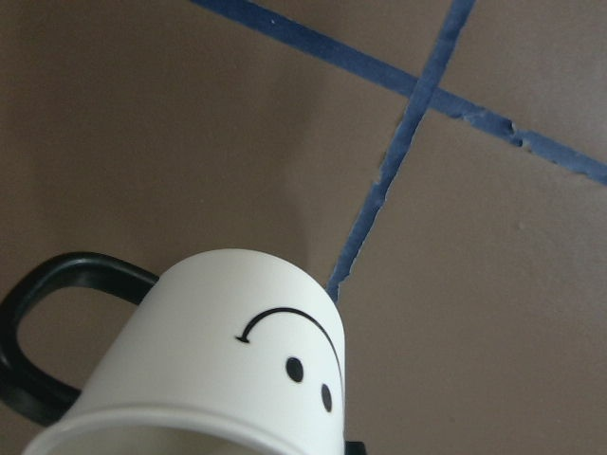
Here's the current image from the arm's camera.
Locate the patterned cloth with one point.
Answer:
I can't spot any patterned cloth.
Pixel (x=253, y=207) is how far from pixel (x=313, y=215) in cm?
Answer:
I'd say 3.0 cm.
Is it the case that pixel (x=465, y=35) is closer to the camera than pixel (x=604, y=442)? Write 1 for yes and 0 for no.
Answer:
1
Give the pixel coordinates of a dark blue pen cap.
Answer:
I can't tell, because I don't see any dark blue pen cap.
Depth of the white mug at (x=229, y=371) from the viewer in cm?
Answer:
About 10.4 cm from the camera.
